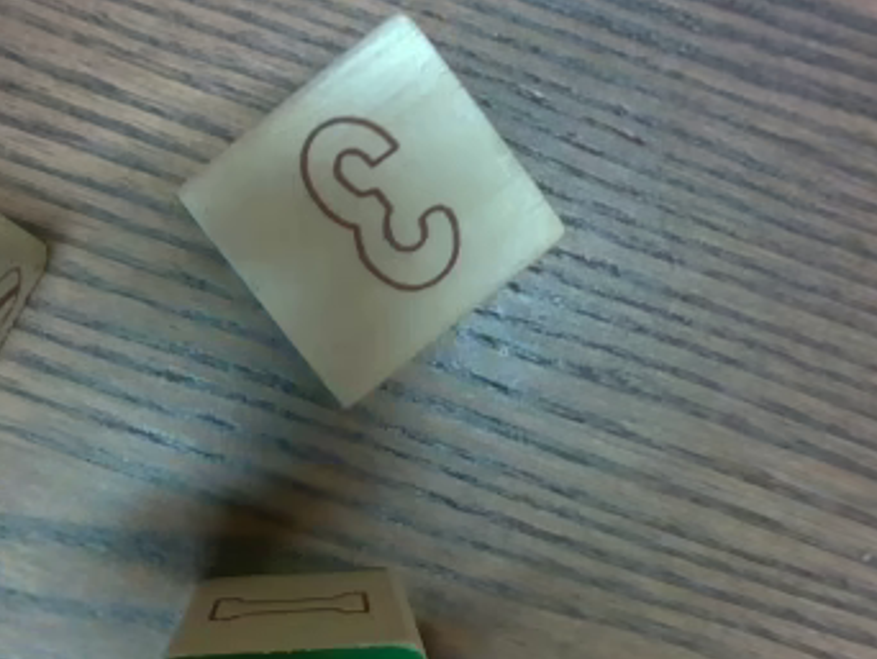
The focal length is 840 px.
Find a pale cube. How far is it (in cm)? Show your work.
Location: (373, 203)
Endpoints: (257, 301), (488, 117)
Apparent size = √((488 − 257)² + (301 − 117)²) = 295 px
Actual size ≈ 3.0 cm
Depth = focal length × actual size ÷ apparent size = 840 × 3.0 ÷ 295 = 8.5 cm
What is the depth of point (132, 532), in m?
0.120
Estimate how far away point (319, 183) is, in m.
0.086
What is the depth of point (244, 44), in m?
0.113
